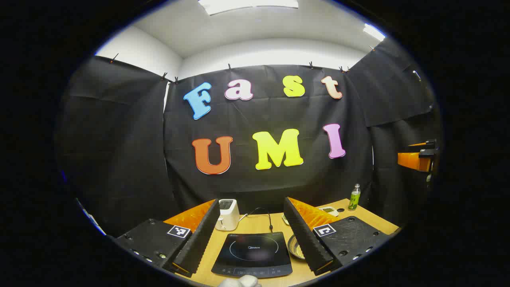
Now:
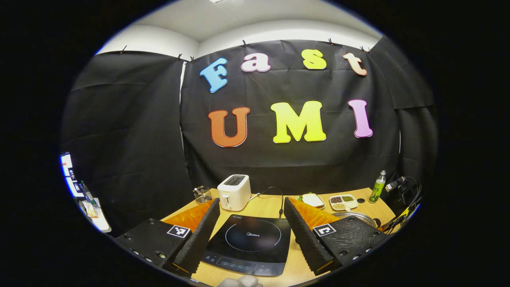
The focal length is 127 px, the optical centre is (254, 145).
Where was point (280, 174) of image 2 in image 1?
[263, 196]
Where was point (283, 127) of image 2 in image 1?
[264, 155]
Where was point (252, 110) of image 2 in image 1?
[235, 139]
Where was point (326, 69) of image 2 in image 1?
[304, 95]
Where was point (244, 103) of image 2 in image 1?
[227, 131]
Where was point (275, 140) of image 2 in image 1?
[257, 167]
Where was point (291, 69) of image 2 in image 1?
[271, 98]
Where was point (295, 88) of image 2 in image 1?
[275, 117]
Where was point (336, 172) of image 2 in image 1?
[314, 190]
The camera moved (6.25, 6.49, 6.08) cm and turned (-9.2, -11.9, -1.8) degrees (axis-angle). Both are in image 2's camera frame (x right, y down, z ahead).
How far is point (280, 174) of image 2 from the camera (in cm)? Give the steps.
Match in image 1: (263, 196)
Lens distortion: too large to triangulate
Depth by eye ≈ 76.7 cm
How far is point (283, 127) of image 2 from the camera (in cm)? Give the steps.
Match in image 1: (264, 155)
Lens distortion: small
Without the rotation = (264, 155) rotated by (9.2, 11.9, 1.8) degrees = (291, 135)
Parallax in x = 291 − 283 = 8 px, too small to triangulate
Depth by eye ≈ 76.0 cm
